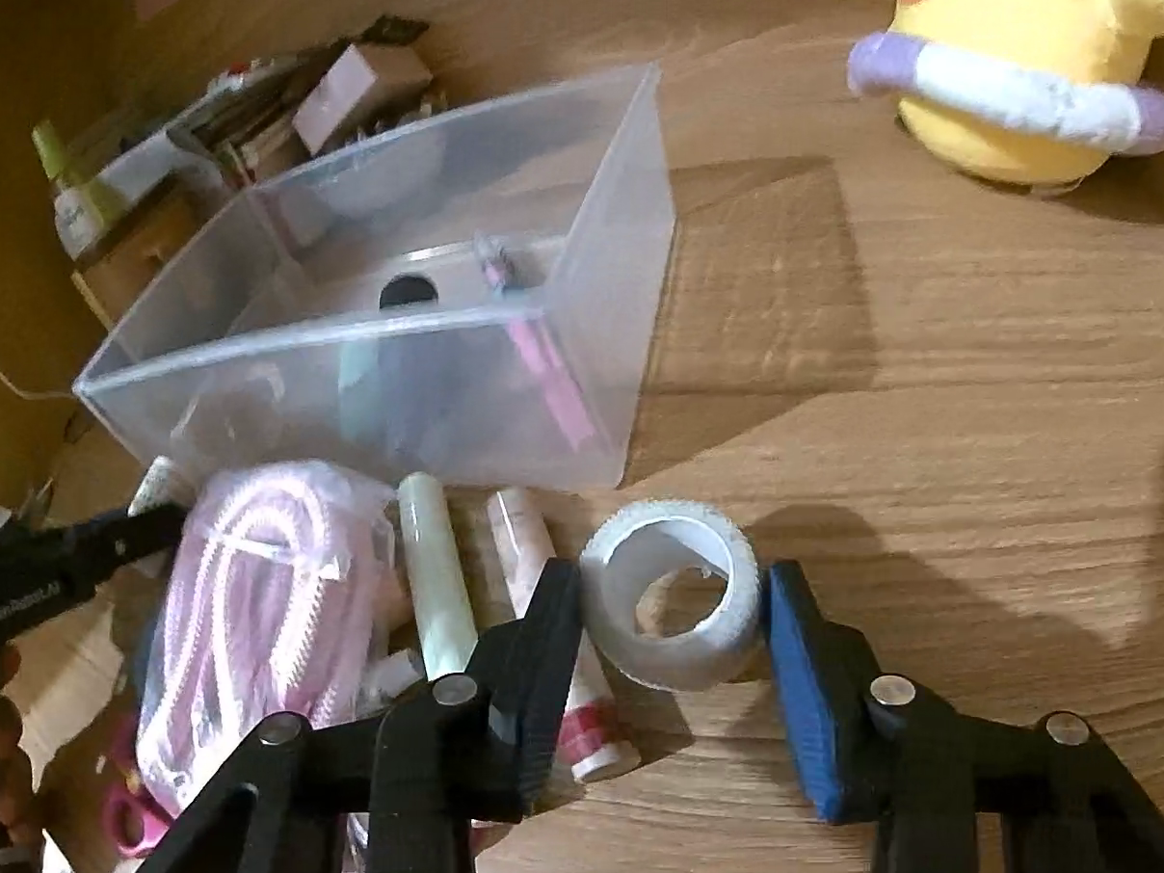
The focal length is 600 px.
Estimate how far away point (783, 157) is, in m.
0.295
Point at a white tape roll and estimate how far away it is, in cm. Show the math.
Position in the image: (648, 542)
Opposite edges: (670, 500), (670, 690)
Size in the image = 690 - 500 = 190 px
Real size ≈ 3.9 cm
Depth = focal length · real size / size in the image = 600 · 3.9 / 190 = 12.3 cm
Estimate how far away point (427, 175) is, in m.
0.259
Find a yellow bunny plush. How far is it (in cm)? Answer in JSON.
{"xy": [1034, 2], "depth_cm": 14.9}
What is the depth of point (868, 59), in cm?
21.2
